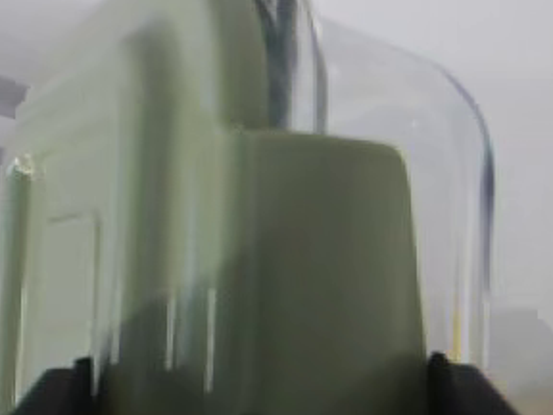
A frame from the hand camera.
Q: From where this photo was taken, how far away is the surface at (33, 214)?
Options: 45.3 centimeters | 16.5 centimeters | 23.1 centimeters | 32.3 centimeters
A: 16.5 centimeters
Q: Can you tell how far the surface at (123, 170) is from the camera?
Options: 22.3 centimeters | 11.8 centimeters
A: 11.8 centimeters
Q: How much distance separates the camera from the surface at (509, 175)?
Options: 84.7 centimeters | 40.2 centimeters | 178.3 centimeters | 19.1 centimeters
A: 40.2 centimeters
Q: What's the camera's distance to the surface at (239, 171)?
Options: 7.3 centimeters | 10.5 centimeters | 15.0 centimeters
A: 10.5 centimeters
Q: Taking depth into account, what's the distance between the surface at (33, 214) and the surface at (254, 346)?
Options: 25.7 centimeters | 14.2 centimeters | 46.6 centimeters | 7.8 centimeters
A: 7.8 centimeters
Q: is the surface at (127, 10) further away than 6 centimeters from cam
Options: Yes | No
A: Yes
